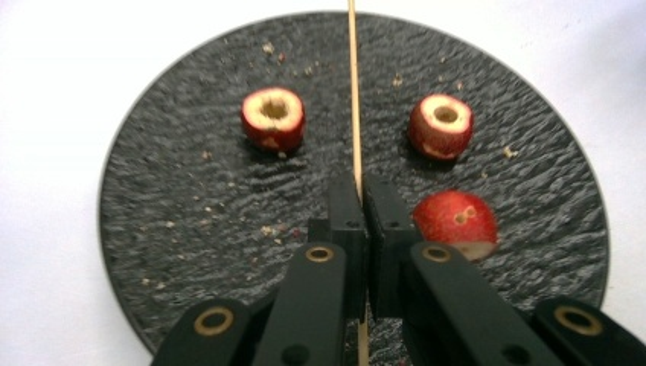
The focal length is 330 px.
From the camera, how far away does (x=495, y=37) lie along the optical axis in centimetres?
23.7

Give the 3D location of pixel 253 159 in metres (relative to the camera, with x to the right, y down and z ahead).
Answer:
(-0.032, -0.011, 0.152)

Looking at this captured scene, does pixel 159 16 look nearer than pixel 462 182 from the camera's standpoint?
No

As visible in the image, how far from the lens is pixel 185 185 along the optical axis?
0.138 metres

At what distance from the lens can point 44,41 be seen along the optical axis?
0.664 ft

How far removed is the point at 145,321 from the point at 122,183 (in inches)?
2.17

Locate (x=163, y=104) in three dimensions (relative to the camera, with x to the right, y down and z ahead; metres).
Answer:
(-0.074, -0.037, 0.153)

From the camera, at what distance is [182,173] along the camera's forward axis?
0.140m

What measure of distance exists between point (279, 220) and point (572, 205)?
0.125m

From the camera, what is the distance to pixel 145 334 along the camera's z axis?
0.332 feet

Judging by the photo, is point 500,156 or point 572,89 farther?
point 572,89

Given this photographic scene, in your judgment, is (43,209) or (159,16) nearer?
(43,209)

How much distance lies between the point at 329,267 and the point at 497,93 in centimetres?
15.8

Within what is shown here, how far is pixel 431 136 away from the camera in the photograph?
149 millimetres

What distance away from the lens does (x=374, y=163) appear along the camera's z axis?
15.8 centimetres

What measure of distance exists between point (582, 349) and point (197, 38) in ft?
0.771

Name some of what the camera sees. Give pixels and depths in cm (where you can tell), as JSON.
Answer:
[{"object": "cored fruit", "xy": [441, 125], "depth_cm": 14.7}, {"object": "wooden skewer", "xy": [354, 93]}, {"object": "black plate", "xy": [154, 229], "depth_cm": 12.4}]

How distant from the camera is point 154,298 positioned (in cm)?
10.9
